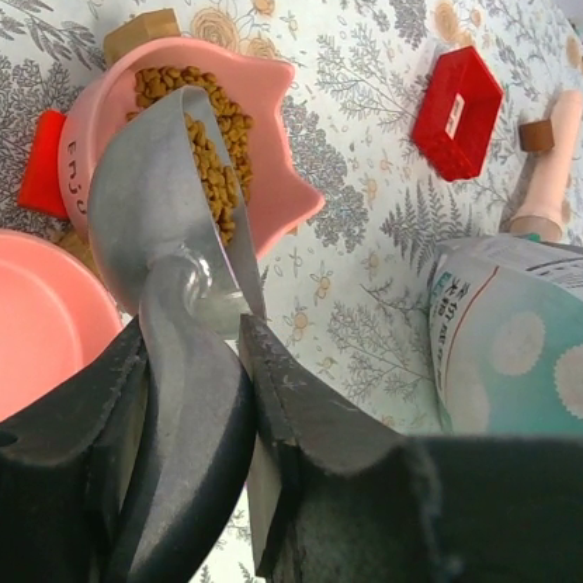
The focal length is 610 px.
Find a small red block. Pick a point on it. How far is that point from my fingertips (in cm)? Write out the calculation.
Where the fingertips would meet: pixel (199, 328), depth ≈ 14.9 cm
Small red block: pixel (44, 167), depth ≈ 30.2 cm
Ahead = object depth − fingertip depth = 30.2 − 14.9 = 15.3 cm
Right of the fingertips ≈ -8.0 cm
Down from the fingertips ≈ -6.1 cm
Straight-line distance = √(ahead² + right² + down²) = √(15.3² + (-8.0)² + (-6.1)²) = 18.3 cm
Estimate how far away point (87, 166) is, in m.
0.27
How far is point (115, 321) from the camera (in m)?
0.28
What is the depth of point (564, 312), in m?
0.34
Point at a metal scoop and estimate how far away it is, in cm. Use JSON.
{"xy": [165, 210], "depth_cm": 15.9}
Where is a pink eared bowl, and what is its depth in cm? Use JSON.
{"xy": [89, 141], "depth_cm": 26.6}
